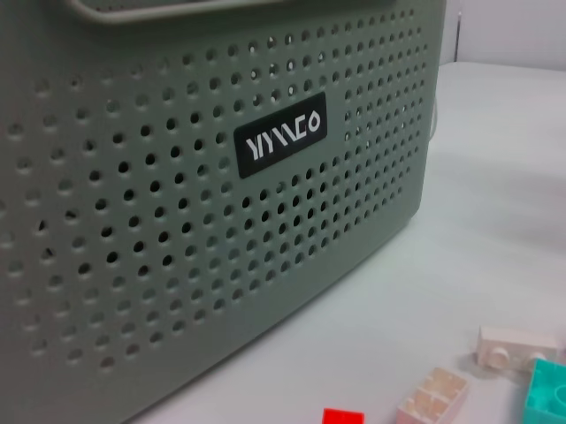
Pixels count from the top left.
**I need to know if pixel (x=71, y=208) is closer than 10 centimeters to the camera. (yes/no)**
No

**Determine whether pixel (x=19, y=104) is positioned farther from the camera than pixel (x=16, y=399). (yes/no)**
No

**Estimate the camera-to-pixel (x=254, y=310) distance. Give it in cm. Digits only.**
25.1

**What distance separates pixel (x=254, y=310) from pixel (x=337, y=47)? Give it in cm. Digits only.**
12.6

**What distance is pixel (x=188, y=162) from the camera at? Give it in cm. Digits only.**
19.9

